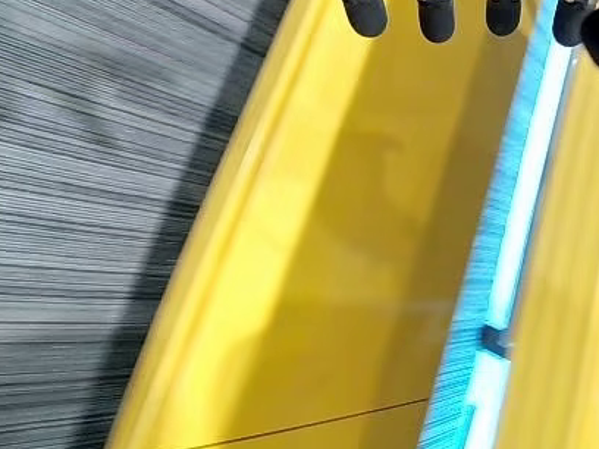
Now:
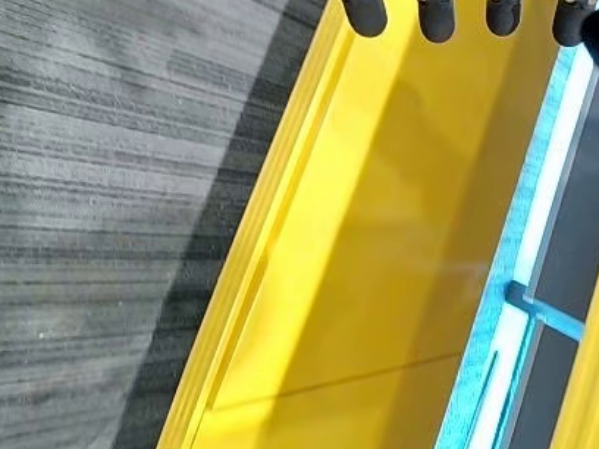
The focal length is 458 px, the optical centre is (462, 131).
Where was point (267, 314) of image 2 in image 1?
[208, 350]
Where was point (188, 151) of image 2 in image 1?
[136, 183]
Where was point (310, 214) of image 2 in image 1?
[258, 241]
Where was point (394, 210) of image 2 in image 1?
[350, 239]
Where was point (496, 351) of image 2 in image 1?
[473, 406]
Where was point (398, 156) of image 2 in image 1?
[355, 182]
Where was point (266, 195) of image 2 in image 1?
[210, 221]
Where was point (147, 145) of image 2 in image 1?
[93, 176]
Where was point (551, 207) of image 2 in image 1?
[524, 244]
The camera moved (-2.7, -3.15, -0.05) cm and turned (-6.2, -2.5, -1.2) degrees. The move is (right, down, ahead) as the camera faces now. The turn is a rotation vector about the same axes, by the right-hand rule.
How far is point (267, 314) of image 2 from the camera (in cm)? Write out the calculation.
Same point in image 1: (208, 350)
Lens distortion: small
With the camera's turn undone = (208, 350) rotated by (6.2, 2.5, 1.2) degrees = (240, 283)
Parallax in y = 283 - 314 = -31 px
Pixels from centre = 283 - 131 = 152 px
Depth = (focal length · move down - pixels from centre · move ahead) / parallax = (458 · (-3.15) - 152 · (-0.05)) / (-31) = (-1442.7 - (-7.6)) / (-31) = -1435.1 / (-31) = 46.3 cm
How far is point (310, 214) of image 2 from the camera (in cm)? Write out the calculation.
Same point in image 1: (258, 241)
Lens distortion: small
With the camera's turn undone = (258, 241) rotated by (6.2, 2.5, 1.2) degrees = (283, 184)
Parallax in y = 184 - 214 = -30 px
Pixels from centre = 184 - 131 = 53 px
Depth = (focal length · move down - pixels from centre · move ahead) / parallax = (458 · (-3.15) - 53 · (-0.05)) / (-30) = (-1442.7 - (-2.65)) / (-30) = -1440.05 / (-30) = 48.0 cm
